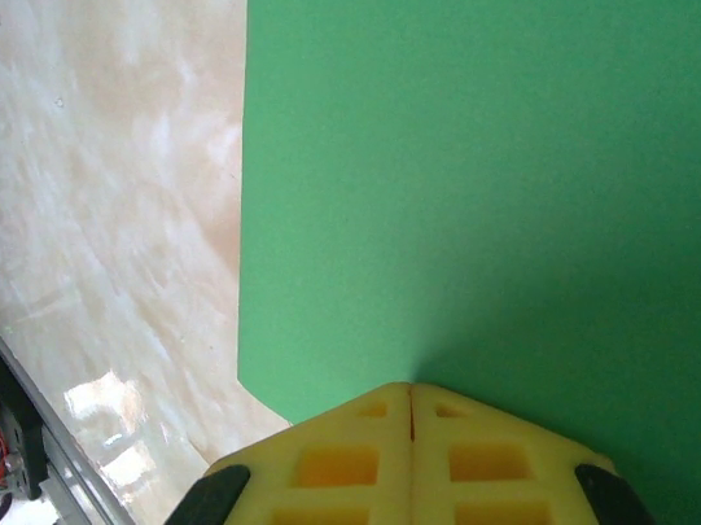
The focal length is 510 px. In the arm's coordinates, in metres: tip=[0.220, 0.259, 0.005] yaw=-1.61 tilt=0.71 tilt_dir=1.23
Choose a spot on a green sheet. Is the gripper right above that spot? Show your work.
Green sheet: at (533, 122)
Where the gripper would land: (415, 409)
Error right in the picture ≈ 0.020 m
Error up in the picture ≈ 0.053 m
Picture right, in the arm's axes = (cos(yaw), sin(yaw)) = (cos(-1.61), sin(-1.61)) = (-0.039, -0.999)
Picture up, in the arm's axes = (-sin(yaw), cos(yaw)) = (0.999, -0.039)
Move = error right × picture right + error up × picture up = 0.020 × (-0.039, -0.999) + 0.053 × (0.999, -0.039) = (0.052, -0.022) m
Goal = tip + move = (0.220, 0.259) + (0.052, -0.022) = (0.272, 0.237) m
Length of the move = √(0.052² + (-0.022)²) = 0.056 m
Lined up (within 0.02 m)? 0.056 ≥ 0.02, so no
